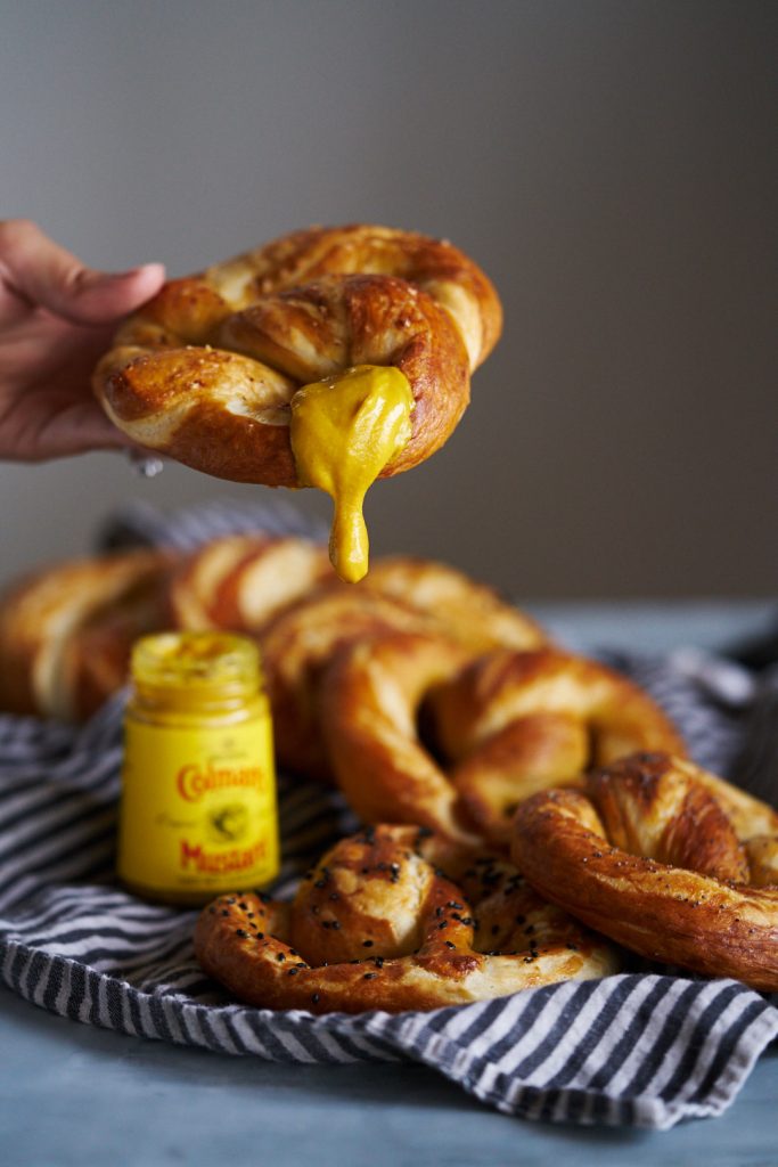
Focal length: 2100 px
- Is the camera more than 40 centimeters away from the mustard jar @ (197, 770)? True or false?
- True
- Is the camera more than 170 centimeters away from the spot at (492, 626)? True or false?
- False
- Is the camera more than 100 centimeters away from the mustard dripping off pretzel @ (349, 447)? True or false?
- False
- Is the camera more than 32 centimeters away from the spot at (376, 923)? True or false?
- True
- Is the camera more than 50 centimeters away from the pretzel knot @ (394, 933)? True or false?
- True
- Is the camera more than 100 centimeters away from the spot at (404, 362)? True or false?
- False
